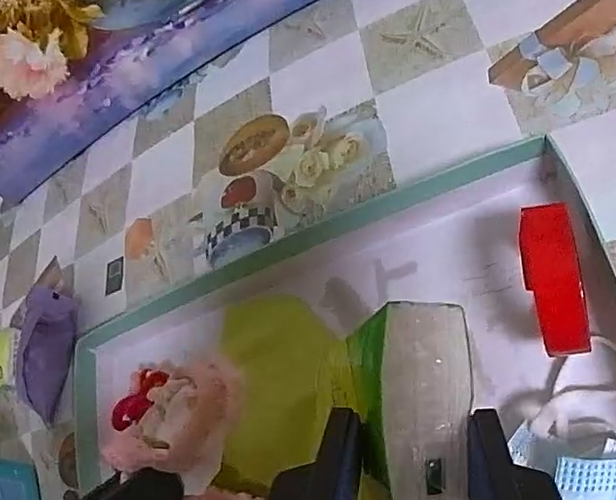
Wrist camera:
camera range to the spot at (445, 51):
28 cm
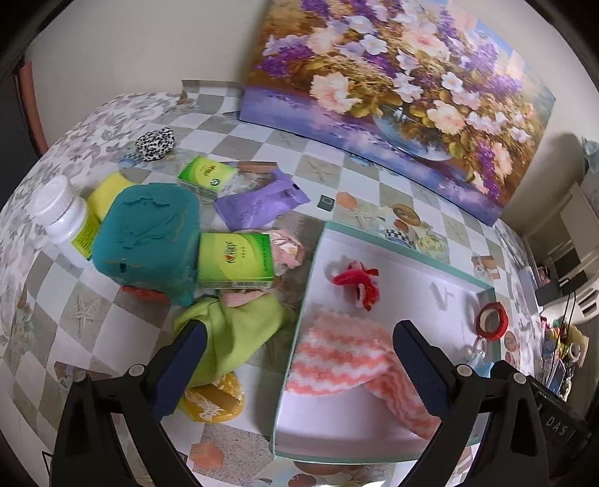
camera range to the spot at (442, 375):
6 cm
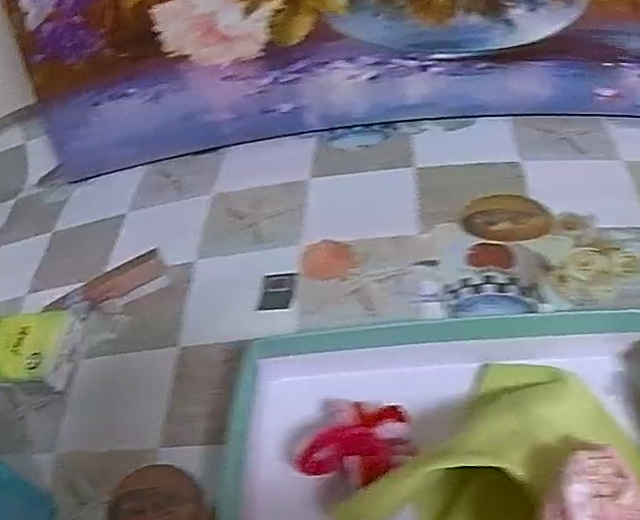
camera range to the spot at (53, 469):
30 cm
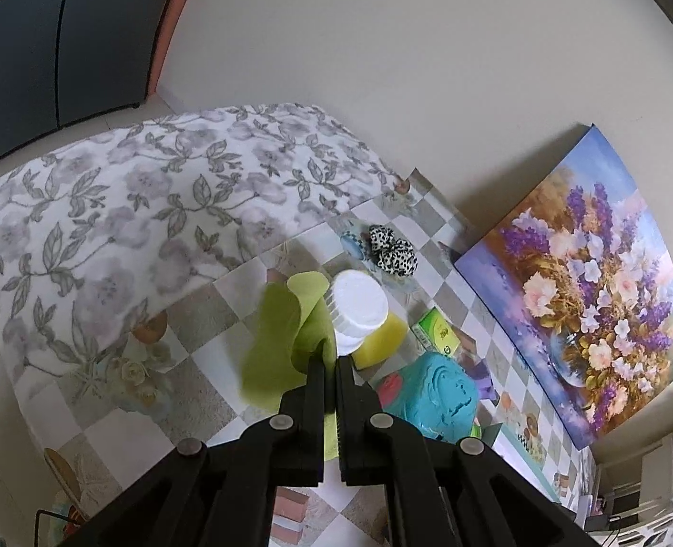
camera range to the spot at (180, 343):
23 cm
